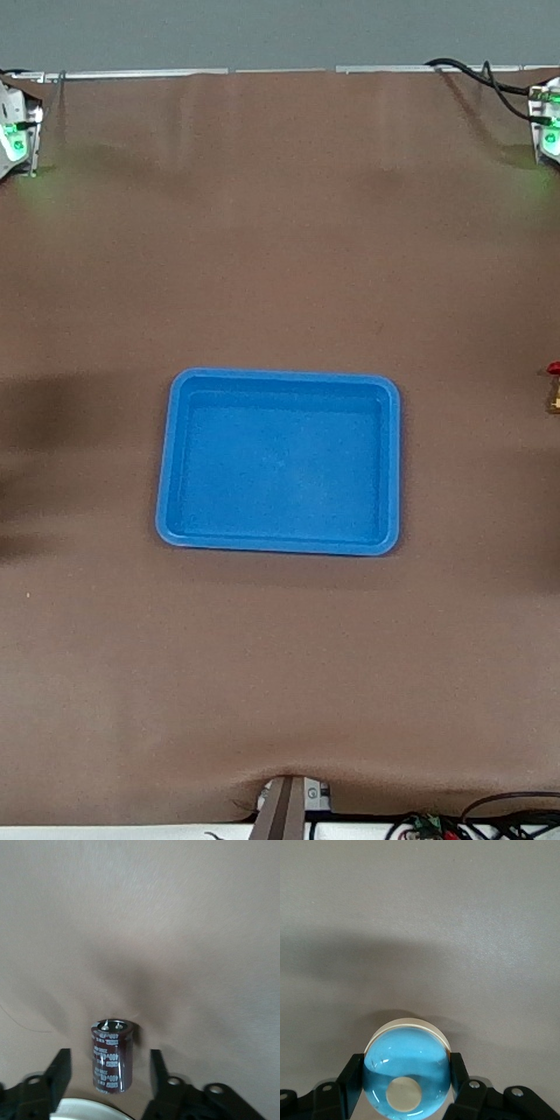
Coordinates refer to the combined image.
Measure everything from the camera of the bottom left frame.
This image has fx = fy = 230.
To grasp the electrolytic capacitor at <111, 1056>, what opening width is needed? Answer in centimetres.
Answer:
2.8 centimetres.
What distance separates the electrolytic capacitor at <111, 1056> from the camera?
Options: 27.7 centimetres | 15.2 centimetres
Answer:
15.2 centimetres
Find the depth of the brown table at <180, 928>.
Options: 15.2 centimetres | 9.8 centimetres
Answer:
15.2 centimetres
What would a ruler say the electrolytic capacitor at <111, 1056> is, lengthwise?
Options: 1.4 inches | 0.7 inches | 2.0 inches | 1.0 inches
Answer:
2.0 inches
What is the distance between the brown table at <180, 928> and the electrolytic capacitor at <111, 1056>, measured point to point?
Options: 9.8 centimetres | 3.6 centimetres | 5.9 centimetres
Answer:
9.8 centimetres
